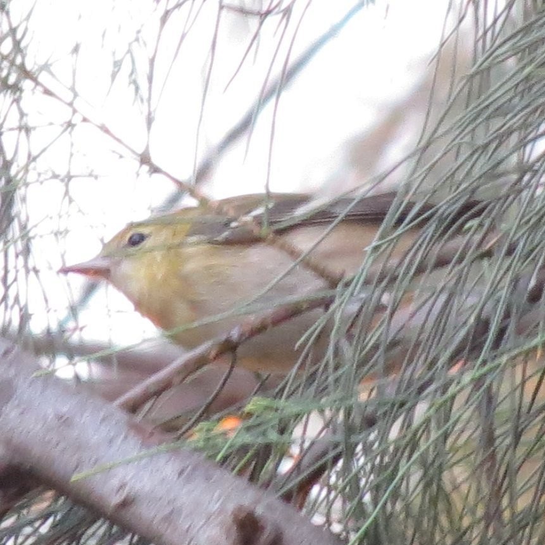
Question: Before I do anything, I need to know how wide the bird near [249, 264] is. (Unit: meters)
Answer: ~0.045 m

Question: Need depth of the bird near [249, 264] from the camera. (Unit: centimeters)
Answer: ~36.1 cm

